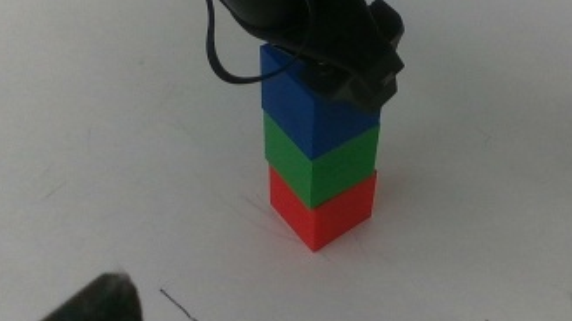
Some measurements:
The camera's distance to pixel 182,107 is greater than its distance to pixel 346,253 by 8 centimeters.
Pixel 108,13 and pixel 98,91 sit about 9 centimeters from each other.
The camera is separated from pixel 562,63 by 64 centimeters.
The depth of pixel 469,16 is 68 centimeters.
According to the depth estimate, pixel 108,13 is 66 centimeters from the camera.
